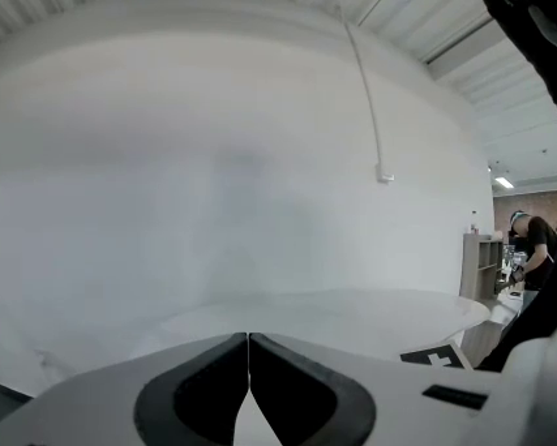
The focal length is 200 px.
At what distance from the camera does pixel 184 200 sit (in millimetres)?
677

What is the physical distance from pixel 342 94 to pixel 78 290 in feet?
5.036

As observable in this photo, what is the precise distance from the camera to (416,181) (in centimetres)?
108.9

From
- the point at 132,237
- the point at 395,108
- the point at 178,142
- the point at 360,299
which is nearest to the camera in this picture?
the point at 132,237

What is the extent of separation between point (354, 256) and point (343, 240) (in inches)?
3.74

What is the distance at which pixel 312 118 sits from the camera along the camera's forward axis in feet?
2.886

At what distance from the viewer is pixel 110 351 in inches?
20.47

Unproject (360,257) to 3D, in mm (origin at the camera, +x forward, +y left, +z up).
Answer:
(908, -392, -160)

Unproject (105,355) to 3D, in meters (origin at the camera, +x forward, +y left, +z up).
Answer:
(0.508, 0.690, -0.539)

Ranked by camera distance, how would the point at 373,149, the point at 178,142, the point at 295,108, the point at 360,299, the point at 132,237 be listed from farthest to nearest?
the point at 373,149
the point at 295,108
the point at 360,299
the point at 178,142
the point at 132,237

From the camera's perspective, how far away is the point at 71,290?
49.5 centimetres

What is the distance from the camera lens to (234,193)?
2.426ft

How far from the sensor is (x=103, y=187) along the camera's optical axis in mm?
576

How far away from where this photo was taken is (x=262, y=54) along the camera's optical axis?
2.732ft

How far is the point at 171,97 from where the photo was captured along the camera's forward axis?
682mm

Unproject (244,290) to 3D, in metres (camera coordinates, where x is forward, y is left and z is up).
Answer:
(0.724, 0.128, -0.261)

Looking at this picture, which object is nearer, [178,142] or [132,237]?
[132,237]

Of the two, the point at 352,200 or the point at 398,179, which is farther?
the point at 398,179

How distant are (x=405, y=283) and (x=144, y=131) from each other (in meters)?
1.477

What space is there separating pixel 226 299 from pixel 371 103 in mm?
1269

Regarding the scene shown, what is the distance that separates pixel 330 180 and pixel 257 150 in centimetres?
34.9

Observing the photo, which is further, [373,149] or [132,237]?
[373,149]

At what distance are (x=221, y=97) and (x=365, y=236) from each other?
2.989 feet
